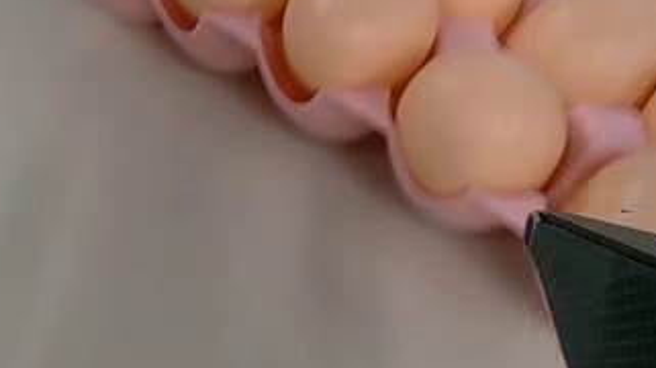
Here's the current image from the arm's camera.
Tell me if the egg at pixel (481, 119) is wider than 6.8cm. no
